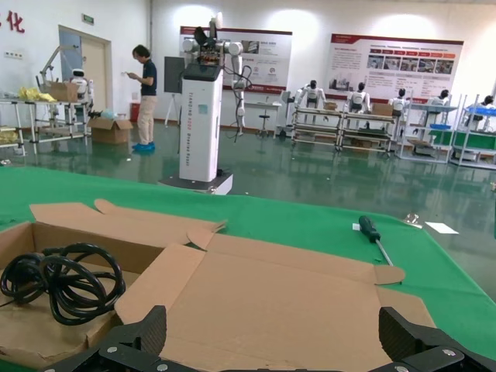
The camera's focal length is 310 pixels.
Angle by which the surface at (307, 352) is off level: 2 degrees
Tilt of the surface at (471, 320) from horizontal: 0 degrees
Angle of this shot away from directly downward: 73 degrees
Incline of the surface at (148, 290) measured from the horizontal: 23 degrees
